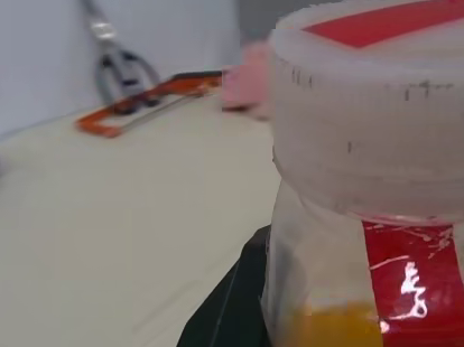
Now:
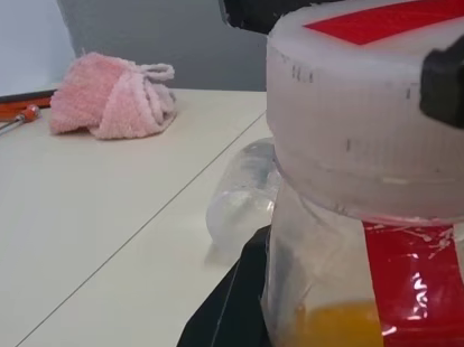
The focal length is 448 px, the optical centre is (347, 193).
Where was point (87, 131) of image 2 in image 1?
[248, 109]
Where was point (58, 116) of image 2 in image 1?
[227, 96]
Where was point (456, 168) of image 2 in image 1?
moved
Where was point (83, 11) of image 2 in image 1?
[251, 2]
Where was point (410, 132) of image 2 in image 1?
moved
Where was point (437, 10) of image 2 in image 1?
on the gripper
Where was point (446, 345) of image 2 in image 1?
on the gripper
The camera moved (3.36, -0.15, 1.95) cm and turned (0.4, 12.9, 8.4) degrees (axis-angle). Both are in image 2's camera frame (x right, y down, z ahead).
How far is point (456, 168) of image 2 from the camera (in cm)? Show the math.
Match in image 1: it moved, so can't triangulate
Depth by eye ≈ 5.5 cm
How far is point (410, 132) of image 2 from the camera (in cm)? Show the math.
Match in image 1: it moved, so can't triangulate
Depth by eye ≈ 5.4 cm
